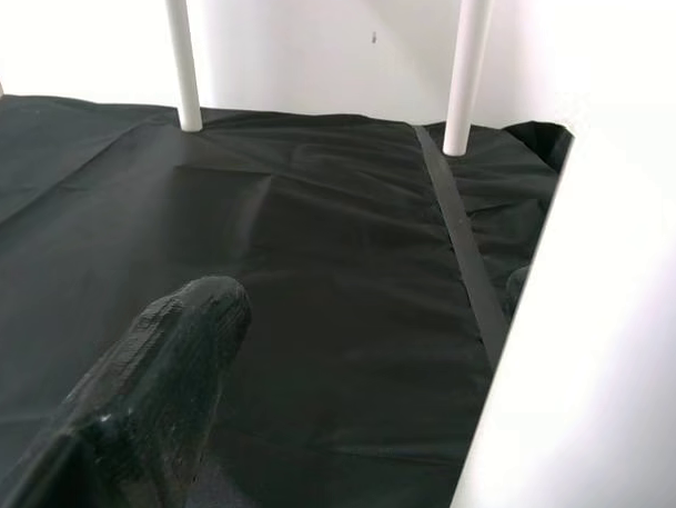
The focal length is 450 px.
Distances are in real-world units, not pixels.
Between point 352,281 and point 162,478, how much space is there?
16.9 centimetres

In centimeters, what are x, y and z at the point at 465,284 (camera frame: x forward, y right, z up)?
(23.4, 6.7, -1.6)

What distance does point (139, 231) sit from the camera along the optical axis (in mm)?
265

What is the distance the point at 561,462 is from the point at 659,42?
0.04m

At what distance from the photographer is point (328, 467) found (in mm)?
141

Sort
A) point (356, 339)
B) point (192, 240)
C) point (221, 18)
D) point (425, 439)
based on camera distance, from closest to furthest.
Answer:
1. point (425, 439)
2. point (356, 339)
3. point (192, 240)
4. point (221, 18)

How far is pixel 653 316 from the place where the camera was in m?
0.04

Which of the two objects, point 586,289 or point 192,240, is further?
point 192,240

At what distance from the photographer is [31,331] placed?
0.19 meters

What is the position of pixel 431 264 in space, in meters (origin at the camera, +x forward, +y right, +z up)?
(0.249, 0.052, -0.006)

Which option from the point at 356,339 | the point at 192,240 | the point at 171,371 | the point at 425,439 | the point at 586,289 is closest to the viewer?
the point at 586,289

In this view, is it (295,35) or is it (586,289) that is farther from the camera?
(295,35)

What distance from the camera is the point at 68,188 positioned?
31.5 centimetres

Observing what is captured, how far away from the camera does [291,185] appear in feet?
1.09

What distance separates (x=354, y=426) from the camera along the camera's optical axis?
15.4cm

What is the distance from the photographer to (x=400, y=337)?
0.20 meters

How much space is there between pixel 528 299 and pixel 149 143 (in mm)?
405

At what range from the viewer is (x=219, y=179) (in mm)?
335

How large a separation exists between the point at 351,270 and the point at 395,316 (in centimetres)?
4.3

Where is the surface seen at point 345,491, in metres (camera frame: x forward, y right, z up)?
(0.135, 0.002, -0.071)

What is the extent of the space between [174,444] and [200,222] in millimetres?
224

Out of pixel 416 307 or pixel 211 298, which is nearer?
pixel 211 298
